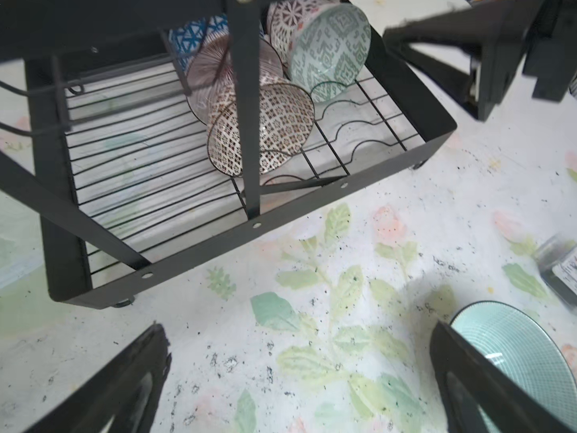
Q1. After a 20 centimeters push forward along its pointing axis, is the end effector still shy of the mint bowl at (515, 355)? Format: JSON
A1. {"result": false}

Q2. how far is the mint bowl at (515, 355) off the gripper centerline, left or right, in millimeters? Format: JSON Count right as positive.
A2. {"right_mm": 204}

